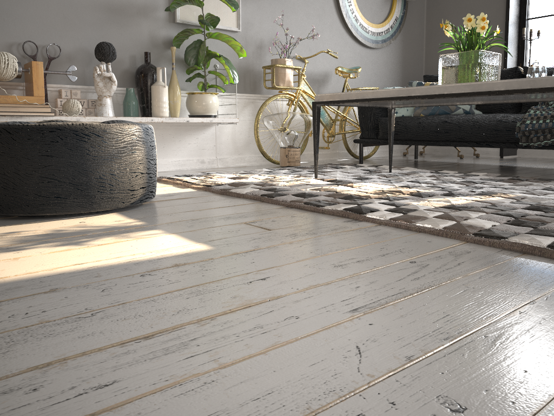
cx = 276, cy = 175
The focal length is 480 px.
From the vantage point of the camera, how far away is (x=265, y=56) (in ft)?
13.4

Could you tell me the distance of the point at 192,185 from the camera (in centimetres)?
259

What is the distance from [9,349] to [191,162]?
3.03m

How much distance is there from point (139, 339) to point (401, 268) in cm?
62

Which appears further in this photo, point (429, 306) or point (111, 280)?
point (111, 280)

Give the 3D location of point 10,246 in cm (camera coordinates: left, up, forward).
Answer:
(73, -19, 131)

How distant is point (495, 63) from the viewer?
2351 mm

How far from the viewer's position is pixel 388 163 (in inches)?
164

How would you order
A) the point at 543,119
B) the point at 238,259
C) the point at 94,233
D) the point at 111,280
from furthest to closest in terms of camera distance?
the point at 543,119 > the point at 94,233 > the point at 238,259 > the point at 111,280

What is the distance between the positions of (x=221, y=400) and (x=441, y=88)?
1.87m

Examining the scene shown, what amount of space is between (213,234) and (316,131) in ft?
4.71

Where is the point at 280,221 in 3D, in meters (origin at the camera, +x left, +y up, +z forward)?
(-0.01, -0.16, 1.64)

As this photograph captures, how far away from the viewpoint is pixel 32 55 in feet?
9.59

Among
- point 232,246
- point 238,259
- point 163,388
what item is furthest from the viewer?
point 232,246

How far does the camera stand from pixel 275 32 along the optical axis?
163 inches

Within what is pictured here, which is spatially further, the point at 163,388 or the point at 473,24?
the point at 473,24

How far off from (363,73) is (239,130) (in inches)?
64.4

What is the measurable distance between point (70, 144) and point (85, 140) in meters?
0.06

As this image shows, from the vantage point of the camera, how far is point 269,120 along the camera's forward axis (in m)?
3.64

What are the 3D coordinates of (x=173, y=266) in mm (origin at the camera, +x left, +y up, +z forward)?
(243, -214, 1123)

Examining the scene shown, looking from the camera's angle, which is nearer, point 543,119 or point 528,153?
point 543,119

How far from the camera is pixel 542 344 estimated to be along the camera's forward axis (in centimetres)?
71

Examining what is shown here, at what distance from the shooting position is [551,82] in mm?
1774
